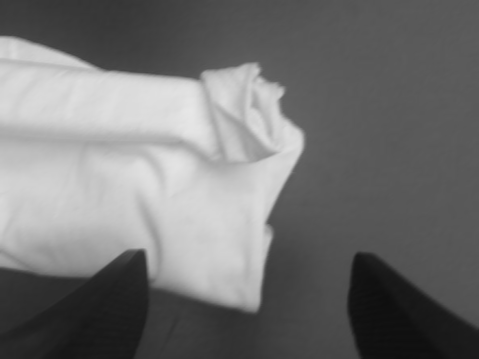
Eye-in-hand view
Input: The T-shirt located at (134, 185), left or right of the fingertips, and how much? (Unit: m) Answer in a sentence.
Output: The side offset from the fingertips to the T-shirt located at (134, 185) works out to 0.063 m left.
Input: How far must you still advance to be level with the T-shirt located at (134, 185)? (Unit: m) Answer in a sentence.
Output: Depth-wise, along the approach, the T-shirt located at (134, 185) lies in front of the fingers by 0.102 m.
